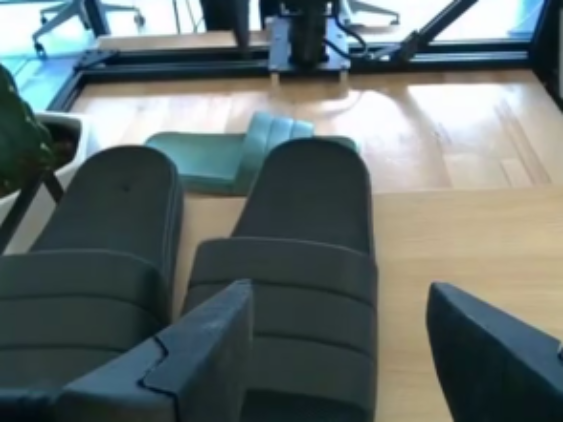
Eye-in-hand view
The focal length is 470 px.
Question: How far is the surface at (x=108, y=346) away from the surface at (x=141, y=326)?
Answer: 1.7 centimeters

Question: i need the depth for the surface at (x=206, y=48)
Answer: 80.1 centimeters

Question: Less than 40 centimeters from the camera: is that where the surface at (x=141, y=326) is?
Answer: Yes

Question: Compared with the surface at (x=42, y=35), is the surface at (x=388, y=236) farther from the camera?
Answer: No

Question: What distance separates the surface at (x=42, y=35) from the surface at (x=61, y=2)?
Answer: 28.2 centimeters

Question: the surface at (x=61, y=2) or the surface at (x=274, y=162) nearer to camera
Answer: The surface at (x=274, y=162)

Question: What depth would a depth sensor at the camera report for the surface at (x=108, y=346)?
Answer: 20.0 centimeters

